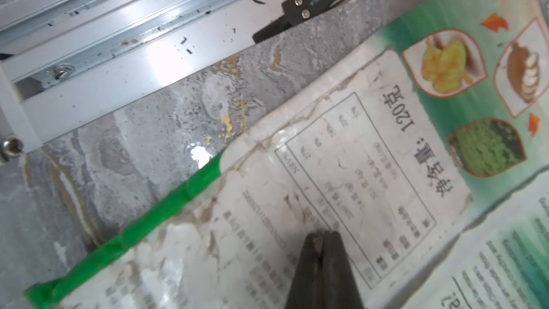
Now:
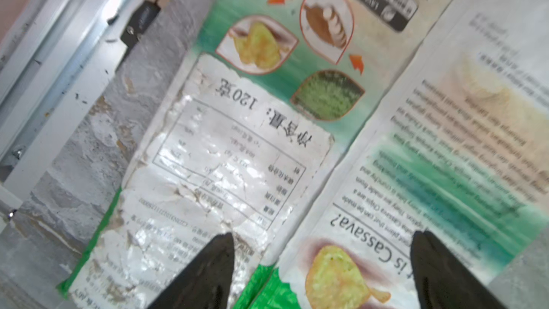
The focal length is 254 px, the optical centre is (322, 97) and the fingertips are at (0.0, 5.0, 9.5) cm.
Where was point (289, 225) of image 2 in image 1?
[395, 290]
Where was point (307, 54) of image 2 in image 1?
[488, 95]
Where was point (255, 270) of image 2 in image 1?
out of view
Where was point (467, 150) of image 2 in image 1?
out of view
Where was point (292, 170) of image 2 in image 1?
[422, 221]
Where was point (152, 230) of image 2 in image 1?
[243, 241]
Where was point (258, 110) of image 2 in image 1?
[409, 135]
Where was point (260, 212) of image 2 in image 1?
[371, 262]
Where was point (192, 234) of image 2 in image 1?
[285, 262]
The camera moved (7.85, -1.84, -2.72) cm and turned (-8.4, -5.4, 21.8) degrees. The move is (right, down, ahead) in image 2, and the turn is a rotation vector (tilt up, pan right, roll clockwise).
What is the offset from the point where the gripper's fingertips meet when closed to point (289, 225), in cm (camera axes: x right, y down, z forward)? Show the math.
Match in image 1: (395, 290)
Lens distortion: small
With the camera's turn undone = (395, 290) rotated by (8.4, 5.4, -21.8) degrees = (472, 202)
Shift in x = 472 - 289 = 183 px
Pixels from centre = 472 - 322 = 150 px
Depth = (focal length * move right - pixels from centre * move ahead) / shift = (254 * 7.85 - 150 * (-2.72)) / 183 = (1993.9 - (-408)) / 183 = 2401.9 / 183 = 13.1 cm
Right of the camera: about -1.7 cm
Down from the camera: about 6.2 cm
Offset = (right, down, depth) - fingertips = (-1.7, 6.2, 13.1) - (0.0, 5.0, 9.5) = (-1.7, 1.2, 3.6) cm
If I closed now, would that point be between the fingertips? no
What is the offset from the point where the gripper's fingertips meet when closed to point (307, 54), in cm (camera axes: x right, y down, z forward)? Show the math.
Match in image 1: (488, 95)
Lens distortion: small
With the camera's turn undone = (488, 95) rotated by (8.4, 5.4, -21.8) degrees = (508, -16)
Shift in x = 508 - 307 = 201 px
Pixels from centre = 508 - 322 = 186 px
Depth = (focal length * move right - pixels from centre * move ahead) / shift = (254 * 7.85 - 186 * (-2.72)) / 201 = (1993.9 - (-505.92)) / 201 = 2499.82 / 201 = 12.4 cm
Right of the camera = (x - centre x) * depth / focal length = (307 - 322) * 12.4 / 254 = -0.7 cm
Down from the camera = (y - centre y) * depth / focal length = (54 - 97) * 12.4 / 254 = -2.1 cm
Offset = (right, down, depth) - fingertips = (-0.7, -2.1, 12.4) - (0.0, 5.0, 9.5) = (-0.7, -7.1, 2.9) cm
If I closed now, would that point be between the fingertips? no
